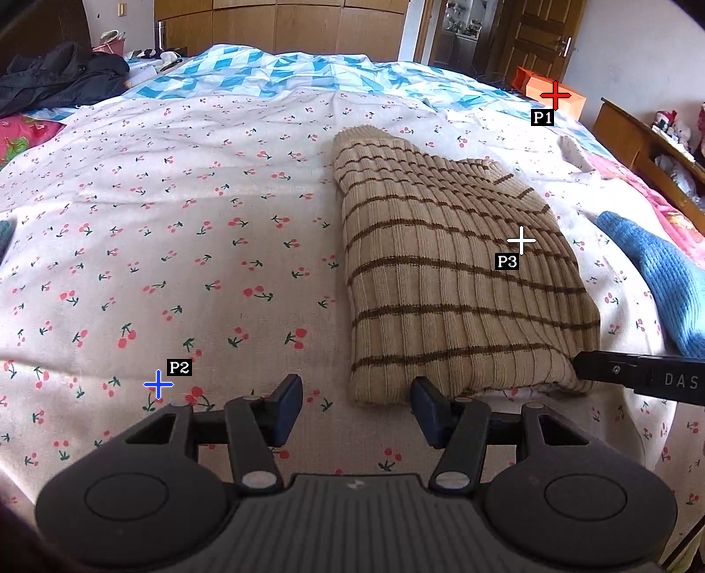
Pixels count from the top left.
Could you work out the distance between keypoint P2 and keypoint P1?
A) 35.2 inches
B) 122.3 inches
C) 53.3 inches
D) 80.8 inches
C

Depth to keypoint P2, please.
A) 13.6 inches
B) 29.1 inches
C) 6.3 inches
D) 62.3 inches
C

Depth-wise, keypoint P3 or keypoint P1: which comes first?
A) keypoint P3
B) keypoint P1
A

